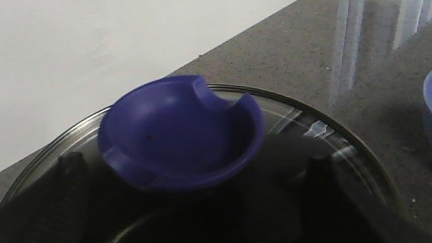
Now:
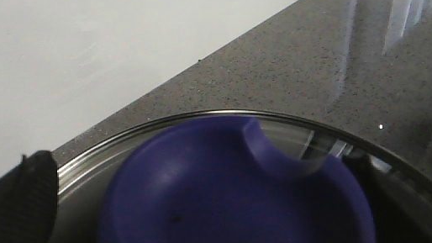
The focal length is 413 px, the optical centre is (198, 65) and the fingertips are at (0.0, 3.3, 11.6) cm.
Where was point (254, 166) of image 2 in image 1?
[199, 105]
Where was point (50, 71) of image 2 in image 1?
[66, 61]
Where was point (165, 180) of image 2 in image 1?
[141, 113]
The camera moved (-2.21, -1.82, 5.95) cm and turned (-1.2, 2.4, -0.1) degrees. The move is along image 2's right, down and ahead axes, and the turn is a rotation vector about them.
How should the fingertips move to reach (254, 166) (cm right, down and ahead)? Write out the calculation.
Match in image 1: (199, 105)
Lens distortion: small
With the camera's turn undone = (199, 105) rotated by (1.2, -2.4, 0.1) degrees = (182, 96)
Parallax in x = 182 - 254 = -72 px
Pixels from centre = 182 - 198 = -16 px
Depth = (focal length * move right - pixels from centre * move ahead) / parallax = (413 * (-2.21) - (-16) * 5.95) / (-72) = (-912.73 - (-95.2)) / (-72) = -817.53 / (-72) = 11.4 cm
Right of the camera = (x - centre x) * depth / focal length = (254 - 198) * 11.4 / 413 = 1.5 cm
Down from the camera = (y - centre y) * depth / focal length = (166 - 65) * 11.4 / 413 = 2.8 cm
Offset = (right, down, depth) - fingertips = (1.5, 2.8, 11.4) - (0.0, 3.3, 11.6) = (1.5, -0.5, -0.2) cm
Would the fingertips close on that exact spot? yes
